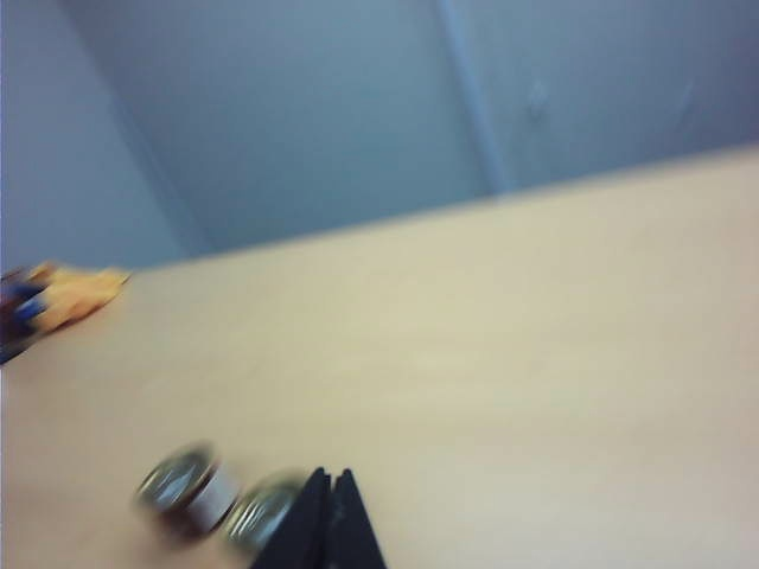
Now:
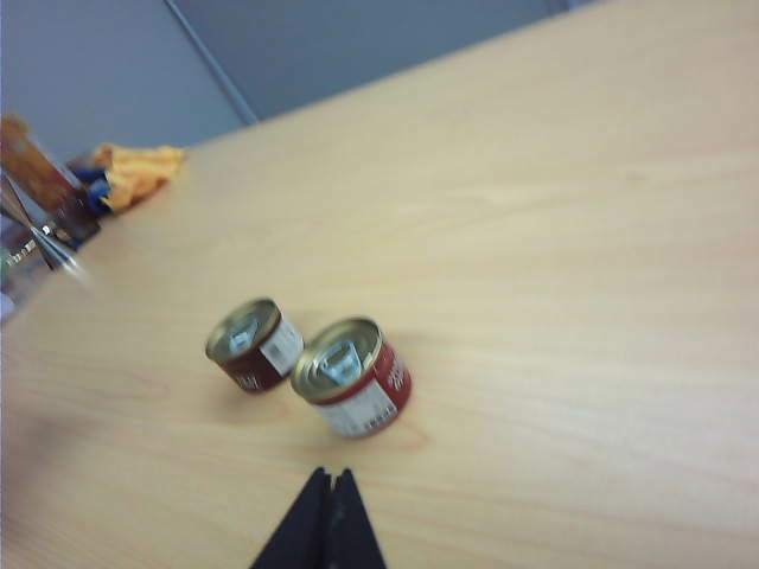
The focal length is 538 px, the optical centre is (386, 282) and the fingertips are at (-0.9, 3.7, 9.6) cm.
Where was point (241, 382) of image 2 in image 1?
[168, 532]
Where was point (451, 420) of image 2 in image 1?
out of view
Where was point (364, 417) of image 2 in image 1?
out of view
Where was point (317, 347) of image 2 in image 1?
[254, 501]
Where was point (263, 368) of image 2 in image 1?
[194, 518]
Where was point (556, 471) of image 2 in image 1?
out of view
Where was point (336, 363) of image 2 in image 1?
[272, 518]
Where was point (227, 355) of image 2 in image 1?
[158, 504]
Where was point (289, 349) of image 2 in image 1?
[222, 499]
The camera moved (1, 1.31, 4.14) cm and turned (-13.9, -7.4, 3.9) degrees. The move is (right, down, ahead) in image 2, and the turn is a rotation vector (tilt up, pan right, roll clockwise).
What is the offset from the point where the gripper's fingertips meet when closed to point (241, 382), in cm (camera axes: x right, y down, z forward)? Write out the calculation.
Match in image 1: (168, 532)
Lens distortion: small
With the camera's turn undone = (168, 532) rotated by (13.9, 7.4, -3.9) degrees = (270, 390)
Parallax in x = 270 - 241 = 29 px
Pixels from centre = 270 - 386 = -116 px
Depth = (focal length * move right - pixels from centre * move ahead) / parallax = (538 * 1 - (-116) * 4.14) / 29 = (538 - (-480.24)) / 29 = 1018.24 / 29 = 35.1 cm
Right of the camera = (x - centre x) * depth / focal length = (241 - 386) * 35.1 / 538 = -9.5 cm
Down from the camera = (y - centre y) * depth / focal length = (382 - 282) * 35.1 / 538 = 6.5 cm
Offset = (right, down, depth) - fingertips = (-9.5, 6.5, 35.1) - (-0.9, 3.7, 9.6) = (-8.6, 2.8, 25.5) cm
If I closed now, would that point be between the fingertips? no
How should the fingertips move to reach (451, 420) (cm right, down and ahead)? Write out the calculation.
Match in image 1: out of view, so can't triangulate
Estimated depth ≈ 26.2 cm
Right of the camera = (x - centre x) * depth / focal length = (451 - 386) * 26.2 / 538 = 3.2 cm
Down from the camera = (y - centre y) * depth / focal length = (420 - 282) * 26.2 / 538 = 6.7 cm
Offset = (right, down, depth) - fingertips = (3.2, 6.7, 26.2) - (-0.9, 3.7, 9.6) = (4.1, 3.0, 16.6) cm
If I closed now, would that point be between the fingertips? no
